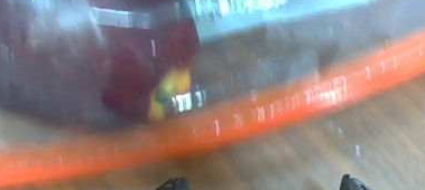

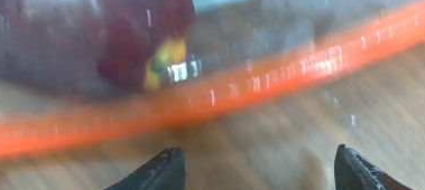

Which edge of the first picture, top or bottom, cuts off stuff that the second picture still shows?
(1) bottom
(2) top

1

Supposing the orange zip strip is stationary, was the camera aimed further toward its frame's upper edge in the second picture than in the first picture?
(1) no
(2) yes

1

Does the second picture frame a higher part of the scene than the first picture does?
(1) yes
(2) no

2

